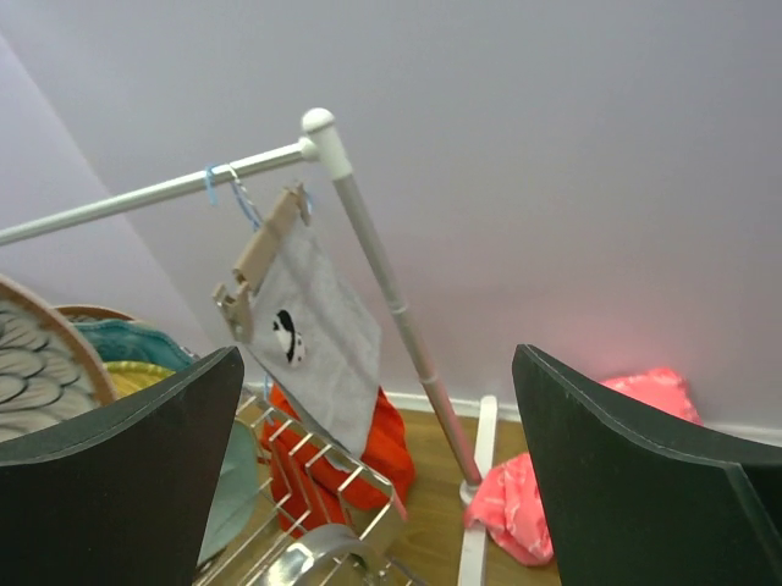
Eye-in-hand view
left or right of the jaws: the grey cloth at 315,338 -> left
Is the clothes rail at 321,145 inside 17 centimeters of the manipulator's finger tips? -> no
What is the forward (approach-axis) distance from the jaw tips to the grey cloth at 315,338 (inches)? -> 10.0 inches
